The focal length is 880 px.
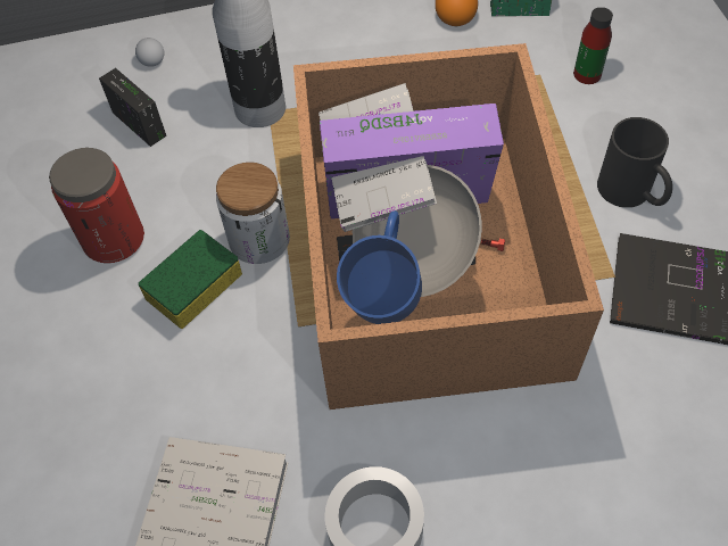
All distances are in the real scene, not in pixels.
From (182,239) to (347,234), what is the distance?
0.221 meters

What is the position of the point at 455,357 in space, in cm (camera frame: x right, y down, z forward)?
(10.1, 9.3, 96.9)

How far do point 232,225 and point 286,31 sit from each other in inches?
17.68

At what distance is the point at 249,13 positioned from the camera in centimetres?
112.7

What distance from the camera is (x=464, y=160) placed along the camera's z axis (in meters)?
1.080

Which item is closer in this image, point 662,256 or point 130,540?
point 130,540

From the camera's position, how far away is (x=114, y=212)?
109.6cm

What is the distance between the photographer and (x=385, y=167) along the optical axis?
1065 millimetres

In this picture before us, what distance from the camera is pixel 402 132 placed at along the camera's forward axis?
105.9 cm

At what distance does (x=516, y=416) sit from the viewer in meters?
1.036

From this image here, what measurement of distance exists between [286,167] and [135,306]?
0.287 metres

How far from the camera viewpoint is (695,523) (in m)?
0.961

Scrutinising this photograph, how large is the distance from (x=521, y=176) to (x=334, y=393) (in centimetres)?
39.8

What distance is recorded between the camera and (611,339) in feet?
3.565

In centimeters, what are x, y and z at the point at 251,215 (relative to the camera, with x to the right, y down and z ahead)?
(-13.6, -7.0, 107.5)

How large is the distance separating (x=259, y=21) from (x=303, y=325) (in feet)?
1.299

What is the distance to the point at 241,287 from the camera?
1.147m

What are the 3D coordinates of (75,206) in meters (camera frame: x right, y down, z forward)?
(-0.344, -0.080, 1.065)

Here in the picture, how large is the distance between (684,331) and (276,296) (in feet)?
1.683

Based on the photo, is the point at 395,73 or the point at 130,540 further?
the point at 395,73
